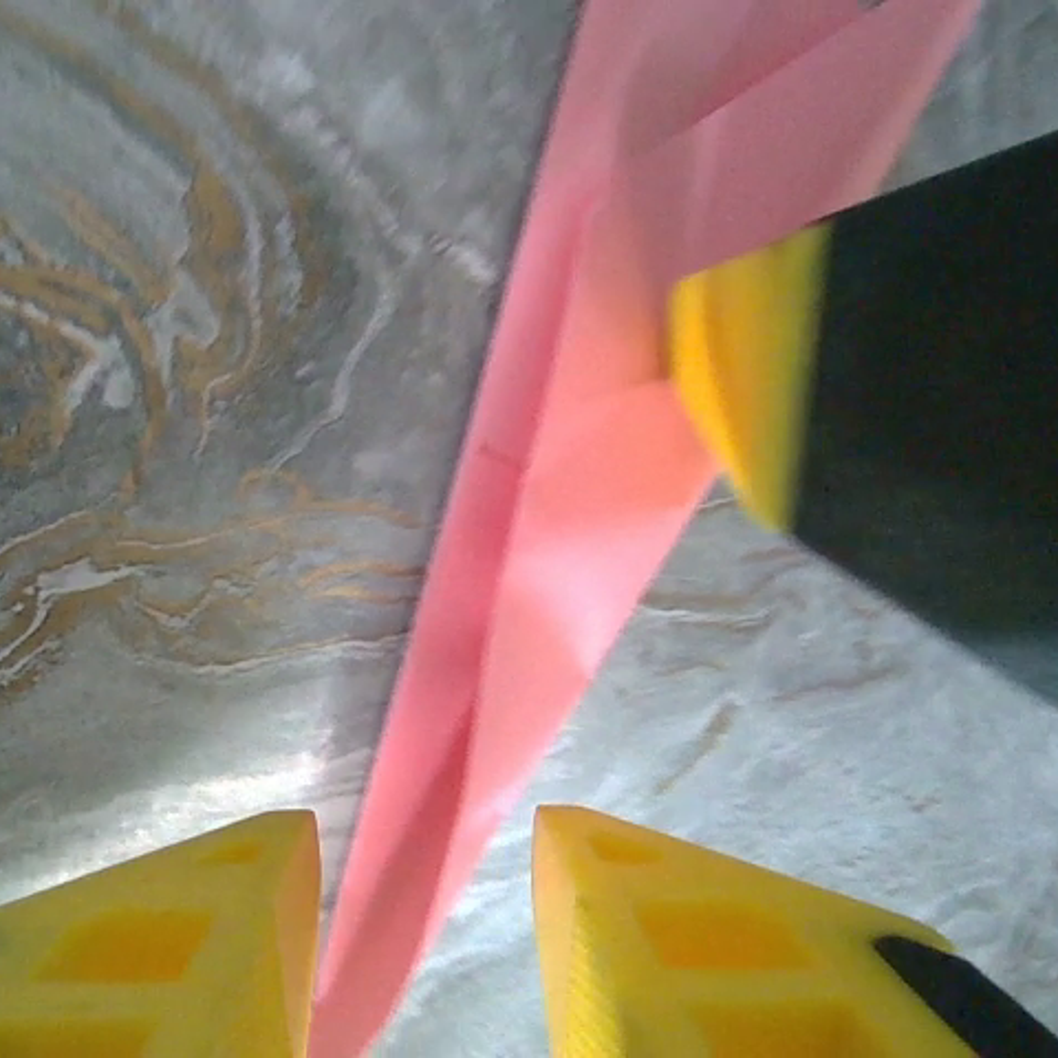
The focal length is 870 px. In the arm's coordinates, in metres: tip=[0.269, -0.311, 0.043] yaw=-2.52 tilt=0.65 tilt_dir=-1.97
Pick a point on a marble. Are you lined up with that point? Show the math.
Marble: at (98, 298)
Spot straight below the gripper: (308, 768)
Offset right in the image ≈ -0.025 m
Offset up in the image ≈ 0.060 m
Image right, in the arm's axes = (cos(yaw), sin(yaw)) = (cos(-2.52), sin(-2.52)) = (-0.813, -0.582)
Image up, in the arm's axes = (-sin(yaw), cos(yaw)) = (0.582, -0.813)
Move = offset right * image right + offset up * image up = -0.025 * (-0.813, -0.582) + 0.060 * (0.582, -0.813) = (0.055, -0.034) m
Goal = tip + move = (0.269, -0.311) + (0.055, -0.034) = (0.324, -0.345) m
Length of the move = sqrt(0.055^2 + (-0.034)^2) = 0.065 m
Lined up (within 0.02 m)? 0.065 >= 0.02, so no
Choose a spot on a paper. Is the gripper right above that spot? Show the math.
Paper: at (719, 122)
Spot straight below the gripper: (308, 768)
Offset right in the image ≈ 0.071 m
Offset up in the image ≈ 0.093 m
Image right, in the arm's axes = (cos(yaw), sin(yaw)) = (cos(-2.52), sin(-2.52)) = (-0.813, -0.582)
Image up, in the arm's axes = (-sin(yaw), cos(yaw)) = (0.582, -0.813)
Move = offset right * image right + offset up * image up = 0.071 * (-0.813, -0.582) + 0.093 * (0.582, -0.813) = (-0.004, -0.117) m
Goal = tip + move = (0.269, -0.311) + (-0.004, -0.117) = (0.265, -0.428) m
Length of the move = sqrt((-0.004)^2 + (-0.117)^2) = 0.117 m
Lined up (within 0.02 m)? 0.117 >= 0.02, so no
